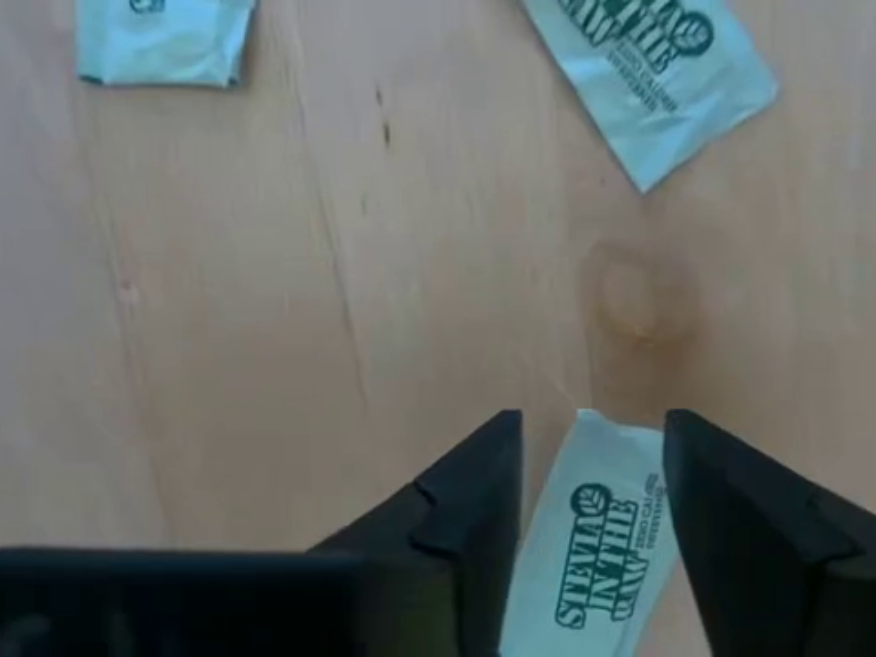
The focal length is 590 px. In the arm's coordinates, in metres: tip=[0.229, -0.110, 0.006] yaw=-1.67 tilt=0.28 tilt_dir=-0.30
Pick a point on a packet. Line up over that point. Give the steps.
Packet: at (668, 73)
Where the gripper would land: (566, 420)
Error right in the image ≈ 0.020 m
Error up in the image ≈ 0.070 m
Image right, in the arm's axes = (cos(yaw), sin(yaw)) = (cos(-1.67), sin(-1.67)) = (-0.099, -0.995)
Image up, in the arm's axes = (-sin(yaw), cos(yaw)) = (0.995, -0.099)
Move = error right * image right + error up * image up = 0.020 * (-0.099, -0.995) + 0.070 * (0.995, -0.099) = (0.068, -0.027) m
New position = tip + move = (0.229, -0.110) + (0.068, -0.027) = (0.297, -0.137) m
Length of the move = sqrt(0.068^2 + (-0.027)^2) = 0.073 m
Lined up already (within 0.02 m)? 0.073 >= 0.02, so no
